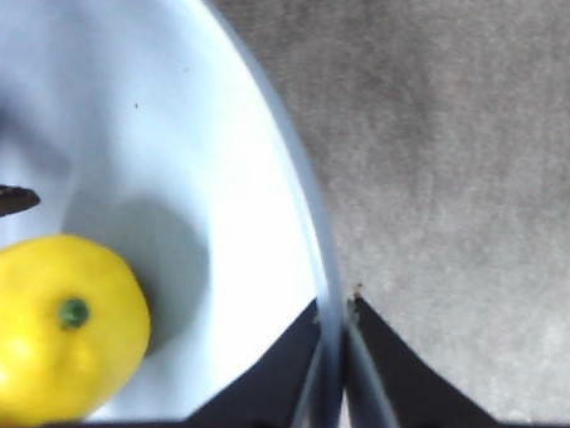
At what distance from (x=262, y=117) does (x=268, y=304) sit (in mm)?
64

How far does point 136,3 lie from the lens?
0.526 ft

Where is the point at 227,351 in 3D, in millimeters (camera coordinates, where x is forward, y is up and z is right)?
(173, -41, -17)

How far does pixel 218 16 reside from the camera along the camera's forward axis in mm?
116

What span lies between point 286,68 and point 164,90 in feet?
0.319

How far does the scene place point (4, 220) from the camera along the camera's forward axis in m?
0.230

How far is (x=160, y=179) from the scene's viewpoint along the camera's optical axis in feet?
0.612

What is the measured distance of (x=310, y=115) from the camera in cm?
25.1

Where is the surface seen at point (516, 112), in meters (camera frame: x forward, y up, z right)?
(0.194, 0.036, 0.082)

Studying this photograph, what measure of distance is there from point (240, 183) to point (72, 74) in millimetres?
77

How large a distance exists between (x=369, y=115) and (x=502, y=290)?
87 mm

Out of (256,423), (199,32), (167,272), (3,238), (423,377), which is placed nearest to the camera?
(256,423)

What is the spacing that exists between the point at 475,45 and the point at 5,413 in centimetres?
19.1

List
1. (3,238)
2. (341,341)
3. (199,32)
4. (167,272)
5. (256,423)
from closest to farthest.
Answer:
(256,423), (341,341), (199,32), (167,272), (3,238)

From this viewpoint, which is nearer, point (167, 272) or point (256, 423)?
point (256, 423)

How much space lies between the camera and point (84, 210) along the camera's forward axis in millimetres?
211

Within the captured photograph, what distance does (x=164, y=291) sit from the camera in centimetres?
19.4

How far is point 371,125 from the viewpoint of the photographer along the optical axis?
0.231 metres

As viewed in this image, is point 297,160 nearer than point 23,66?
Yes

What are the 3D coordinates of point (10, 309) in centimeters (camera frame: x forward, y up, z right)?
(16.8, -2.6, -7.6)

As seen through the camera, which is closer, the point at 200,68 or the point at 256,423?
the point at 256,423

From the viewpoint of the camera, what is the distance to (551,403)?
193 millimetres

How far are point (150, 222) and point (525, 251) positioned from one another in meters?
0.130
